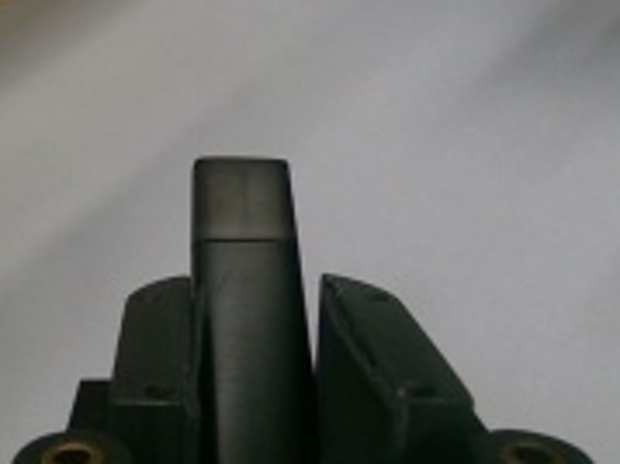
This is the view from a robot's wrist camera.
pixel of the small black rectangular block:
(247, 365)
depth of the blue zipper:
not in the image
